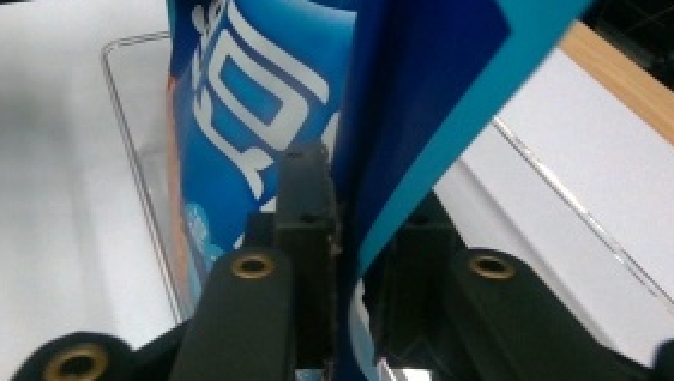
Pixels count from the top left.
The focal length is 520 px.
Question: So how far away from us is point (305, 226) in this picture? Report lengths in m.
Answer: ~0.076 meters.

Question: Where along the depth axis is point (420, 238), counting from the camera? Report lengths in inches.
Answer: ~3.2 inches.

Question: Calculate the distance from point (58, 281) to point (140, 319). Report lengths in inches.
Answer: ~1.8 inches.

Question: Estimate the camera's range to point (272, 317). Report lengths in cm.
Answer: ~6.2 centimeters.

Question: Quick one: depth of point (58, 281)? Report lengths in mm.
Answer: ~241 millimeters.

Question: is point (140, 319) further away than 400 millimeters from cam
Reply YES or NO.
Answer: NO.

